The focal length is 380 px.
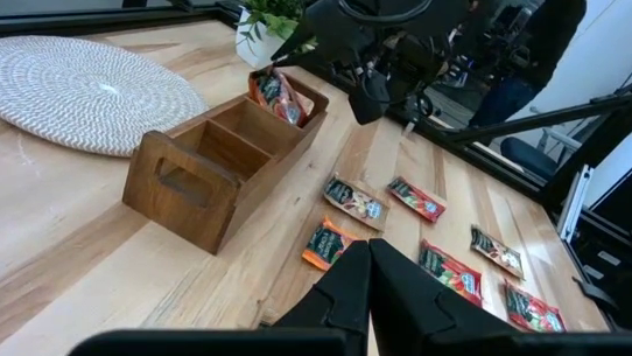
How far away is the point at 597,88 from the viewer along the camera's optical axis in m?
3.070

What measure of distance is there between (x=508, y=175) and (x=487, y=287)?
416 mm

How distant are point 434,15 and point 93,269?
0.913ft

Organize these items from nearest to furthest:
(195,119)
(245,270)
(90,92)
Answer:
(245,270) < (195,119) < (90,92)

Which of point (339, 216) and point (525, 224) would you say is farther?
point (525, 224)

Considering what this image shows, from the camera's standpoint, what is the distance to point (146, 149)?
25.4 cm

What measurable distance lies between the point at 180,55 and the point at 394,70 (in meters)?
0.358

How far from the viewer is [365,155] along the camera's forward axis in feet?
1.766

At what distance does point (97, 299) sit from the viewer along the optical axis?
21.5cm

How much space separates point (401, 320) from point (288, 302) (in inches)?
8.44

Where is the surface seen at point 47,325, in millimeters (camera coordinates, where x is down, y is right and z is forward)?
(74, -136, 194)

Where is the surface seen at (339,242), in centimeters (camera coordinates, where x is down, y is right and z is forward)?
(5.9, 2.3, 34.7)

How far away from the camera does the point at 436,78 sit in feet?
2.167

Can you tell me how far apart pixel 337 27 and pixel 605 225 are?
74.7cm

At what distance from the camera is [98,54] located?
1.359 feet

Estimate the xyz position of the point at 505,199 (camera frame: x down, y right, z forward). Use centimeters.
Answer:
(3.8, 34.6, 66.8)

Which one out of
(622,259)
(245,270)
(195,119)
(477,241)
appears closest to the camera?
(245,270)

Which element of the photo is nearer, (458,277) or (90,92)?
(90,92)

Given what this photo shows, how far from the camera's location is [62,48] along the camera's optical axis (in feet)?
1.284

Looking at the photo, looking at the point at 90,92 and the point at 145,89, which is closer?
the point at 90,92

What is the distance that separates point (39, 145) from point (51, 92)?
6.6 cm

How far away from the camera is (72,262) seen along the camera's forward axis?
0.227 metres

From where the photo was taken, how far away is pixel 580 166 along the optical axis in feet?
2.244
